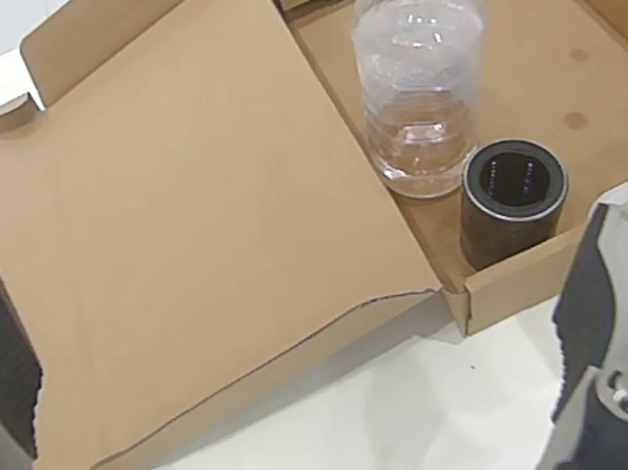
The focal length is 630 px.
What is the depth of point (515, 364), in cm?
33.5
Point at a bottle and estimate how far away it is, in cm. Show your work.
Pixel: (418, 15)
Edges: (356, 49), (480, 56)
Size in the image = sqrt((480 - 356)^2 + (56 - 49)^2) = 124 px
True size ≈ 6.0 cm
Depth = focal length * true size / size in the image = 630 * 6.0 / 124 = 30.5 cm
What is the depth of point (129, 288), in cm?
39.0
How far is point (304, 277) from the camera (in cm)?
33.2
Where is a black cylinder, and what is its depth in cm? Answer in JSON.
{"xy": [511, 183], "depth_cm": 33.8}
